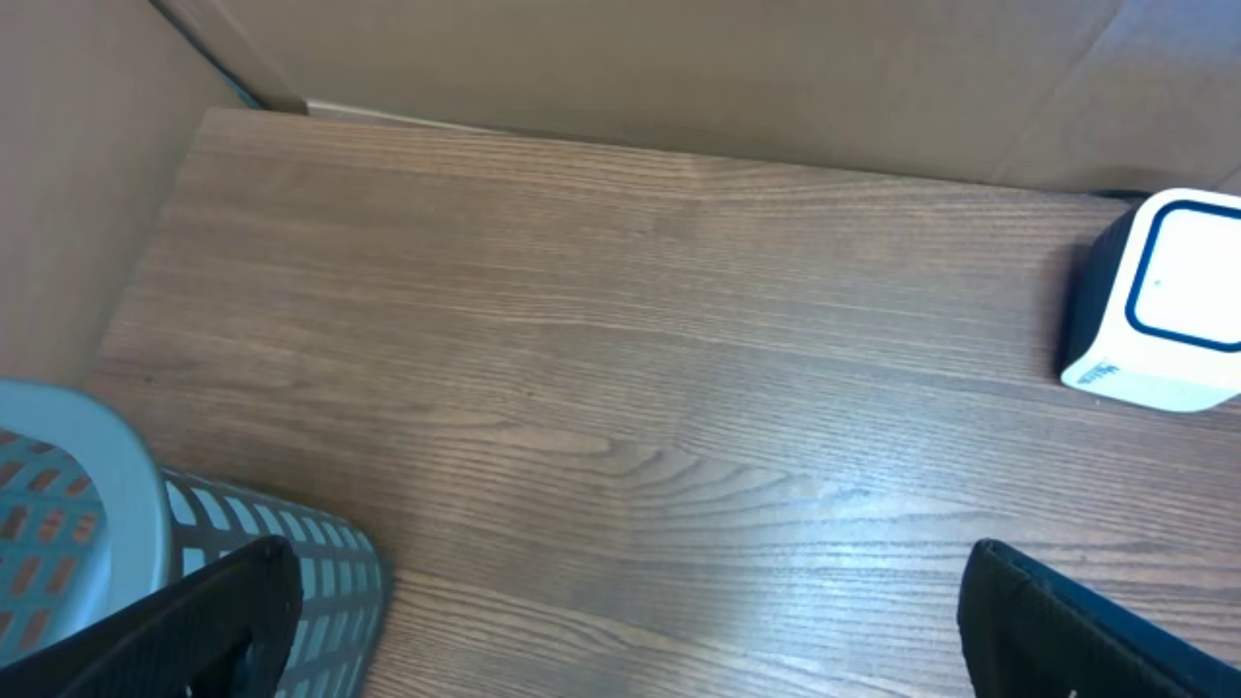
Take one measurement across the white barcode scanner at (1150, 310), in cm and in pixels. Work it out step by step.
Actual span ≈ 13.9 cm
Opposite edges: (1150, 198), (1150, 406)
Span in pixels = 406 − 198 = 208 px
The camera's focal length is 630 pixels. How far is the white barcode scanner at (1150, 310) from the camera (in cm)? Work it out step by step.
Depth = focal length × actual span / span in pixels = 630 × 13.9 / 208 = 42.1 cm
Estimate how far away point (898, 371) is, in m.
0.468
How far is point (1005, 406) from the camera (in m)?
0.450
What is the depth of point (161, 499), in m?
0.205
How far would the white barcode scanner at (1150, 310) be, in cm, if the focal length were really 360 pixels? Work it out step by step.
Depth = focal length × actual span / span in pixels = 360 × 13.9 / 208 = 24.1 cm
